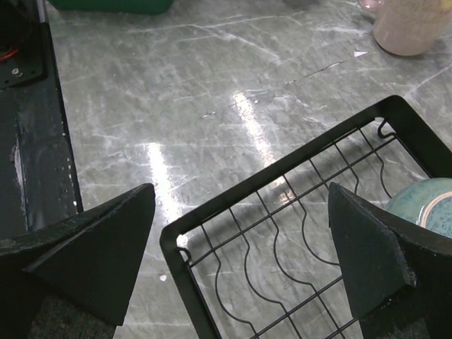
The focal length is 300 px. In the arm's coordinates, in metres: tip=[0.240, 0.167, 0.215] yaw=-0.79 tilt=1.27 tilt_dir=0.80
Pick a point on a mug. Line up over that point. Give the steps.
Mug: pixel (420, 3)
Where the gripper would land: (260, 240)
Error right in the image ~ 0.186 m
Error up in the image ~ 0.245 m
Image right, in the arm's axes = (cos(yaw), sin(yaw)) = (cos(-0.79), sin(-0.79)) = (0.704, -0.710)
Image up, in the arm's axes = (-sin(yaw), cos(yaw)) = (0.710, 0.704)
Move = error right * image right + error up * image up = 0.186 * (0.704, -0.710) + 0.245 * (0.710, 0.704) = (0.305, 0.040) m
New position = tip + move = (0.240, 0.167) + (0.305, 0.040) = (0.545, 0.207) m
Length of the move = sqrt(0.305**2 + 0.040**2) = 0.308 m
Lined up to begin with (within 0.02 m)? 0.308 >= 0.02, so no
